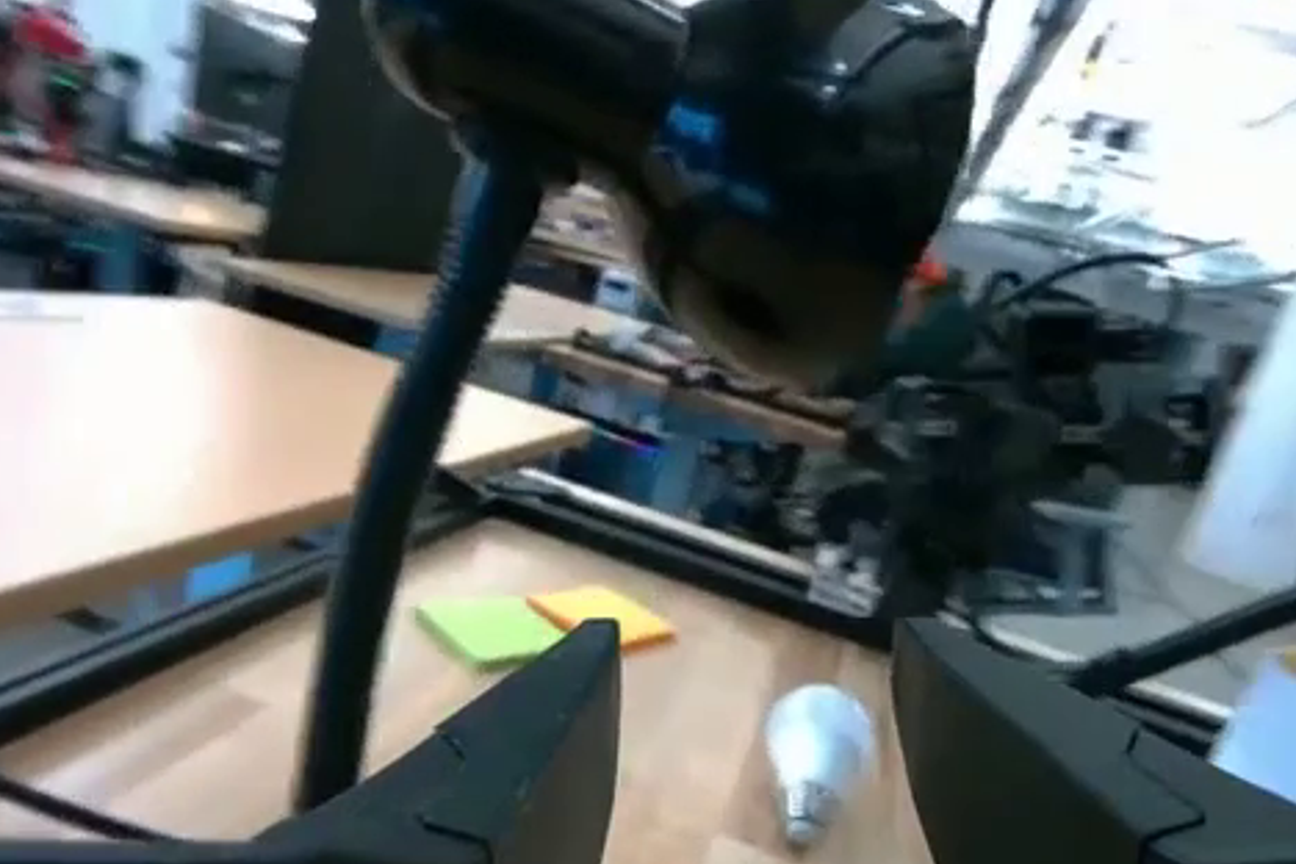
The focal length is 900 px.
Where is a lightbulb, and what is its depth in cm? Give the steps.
Location: (821, 721)
Endpoints: (809, 684), (835, 812)
Apparent size = √((835 - 809)² + (812 - 684)²) = 131 px
Actual size ≈ 6.9 cm
Depth = focal length × actual size / apparent size = 900 × 6.9 / 131 = 47.4 cm
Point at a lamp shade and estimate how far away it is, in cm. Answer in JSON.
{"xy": [757, 117], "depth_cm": 23.5}
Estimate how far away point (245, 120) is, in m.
3.56
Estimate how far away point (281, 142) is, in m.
2.11
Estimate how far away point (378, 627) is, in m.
0.28
